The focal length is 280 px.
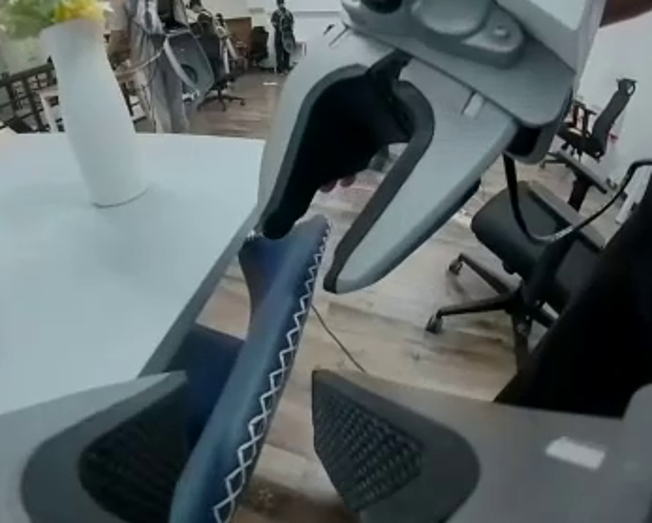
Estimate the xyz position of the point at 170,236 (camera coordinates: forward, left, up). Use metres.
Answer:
(0.276, 0.169, 0.026)

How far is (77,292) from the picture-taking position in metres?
0.201

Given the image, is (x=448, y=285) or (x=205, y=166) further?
(x=448, y=285)

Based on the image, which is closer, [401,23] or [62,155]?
[401,23]

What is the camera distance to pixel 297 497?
719mm

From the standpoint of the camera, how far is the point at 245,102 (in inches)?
138.02

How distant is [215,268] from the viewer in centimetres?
25.7

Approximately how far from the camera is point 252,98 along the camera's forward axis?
3.674 meters

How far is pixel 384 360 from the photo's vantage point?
1057 millimetres

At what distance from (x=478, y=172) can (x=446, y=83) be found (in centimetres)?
3.6

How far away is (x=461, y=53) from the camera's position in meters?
0.090

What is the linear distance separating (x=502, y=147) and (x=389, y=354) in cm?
106.9

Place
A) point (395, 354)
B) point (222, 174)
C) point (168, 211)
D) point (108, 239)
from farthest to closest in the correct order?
point (395, 354), point (222, 174), point (168, 211), point (108, 239)

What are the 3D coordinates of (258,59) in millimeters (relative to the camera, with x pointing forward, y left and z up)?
(4671, 1149, 3994)

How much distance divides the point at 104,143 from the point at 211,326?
91.8 cm

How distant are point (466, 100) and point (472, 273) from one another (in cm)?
149.9

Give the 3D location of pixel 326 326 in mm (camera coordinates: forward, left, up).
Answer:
(1134, -4, -258)

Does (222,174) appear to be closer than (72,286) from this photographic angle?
No

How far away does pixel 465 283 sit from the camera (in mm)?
1374

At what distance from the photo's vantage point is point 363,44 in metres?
0.110

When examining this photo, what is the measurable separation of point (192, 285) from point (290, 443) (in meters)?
0.809

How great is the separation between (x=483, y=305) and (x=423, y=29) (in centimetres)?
119.3

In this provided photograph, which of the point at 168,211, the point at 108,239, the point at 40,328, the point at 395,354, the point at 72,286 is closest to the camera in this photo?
the point at 40,328
